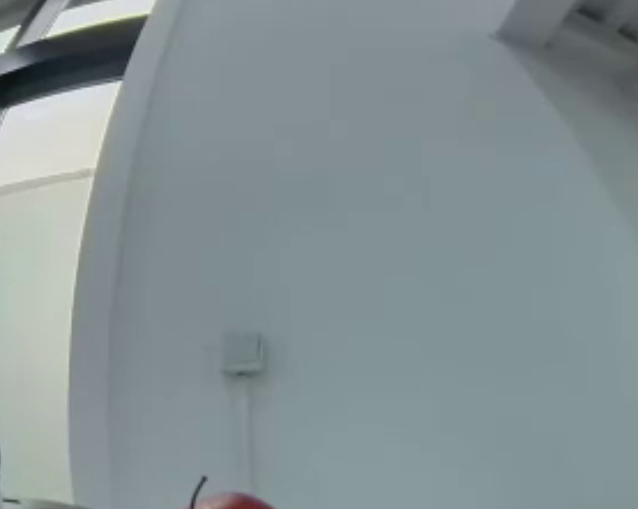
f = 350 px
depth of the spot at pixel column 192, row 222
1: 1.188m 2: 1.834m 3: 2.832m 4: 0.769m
4

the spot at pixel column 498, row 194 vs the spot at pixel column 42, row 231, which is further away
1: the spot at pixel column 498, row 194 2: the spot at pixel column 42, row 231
2

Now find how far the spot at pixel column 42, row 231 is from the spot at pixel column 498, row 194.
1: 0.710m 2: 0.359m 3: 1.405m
3

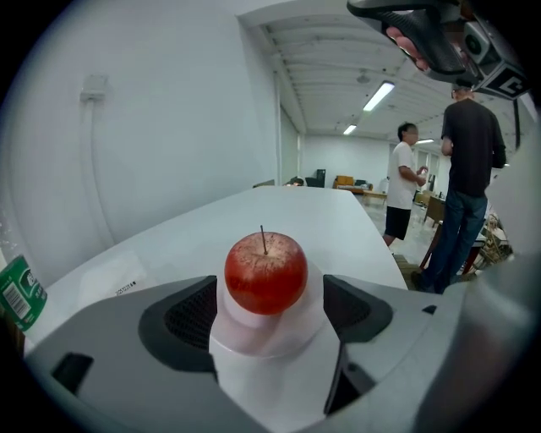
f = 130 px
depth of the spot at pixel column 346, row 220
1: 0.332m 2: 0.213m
1

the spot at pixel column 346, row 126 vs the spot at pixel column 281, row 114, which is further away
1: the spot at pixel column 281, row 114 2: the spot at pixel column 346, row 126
2

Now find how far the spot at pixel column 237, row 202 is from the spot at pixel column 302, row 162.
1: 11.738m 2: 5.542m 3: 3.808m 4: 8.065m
2

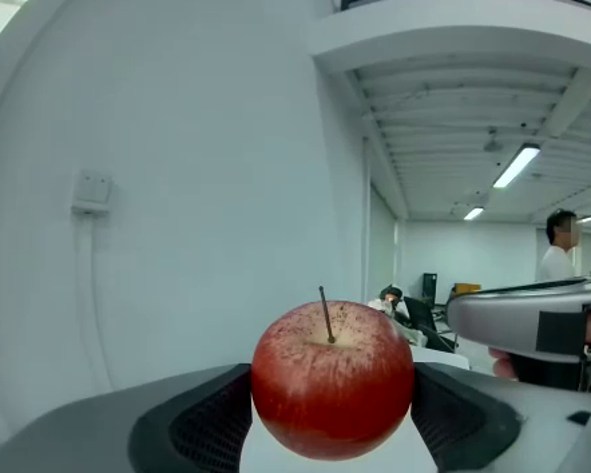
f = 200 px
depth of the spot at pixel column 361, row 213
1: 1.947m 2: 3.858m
1

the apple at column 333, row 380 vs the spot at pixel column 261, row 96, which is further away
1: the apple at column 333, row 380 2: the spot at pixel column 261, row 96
2

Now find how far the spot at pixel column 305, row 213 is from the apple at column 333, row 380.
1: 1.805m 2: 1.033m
2

